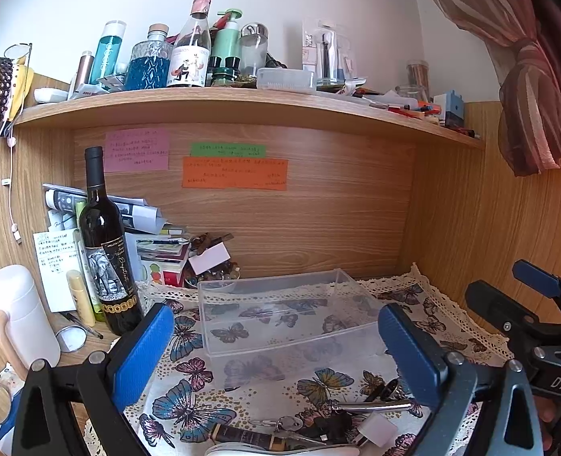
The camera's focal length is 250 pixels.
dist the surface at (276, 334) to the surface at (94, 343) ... 12.1 inches
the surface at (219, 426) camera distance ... 7.6 inches
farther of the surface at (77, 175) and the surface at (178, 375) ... The surface at (77, 175)
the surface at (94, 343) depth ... 11.0 inches
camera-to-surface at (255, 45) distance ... 12.2 inches
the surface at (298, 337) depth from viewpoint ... 14.2 inches
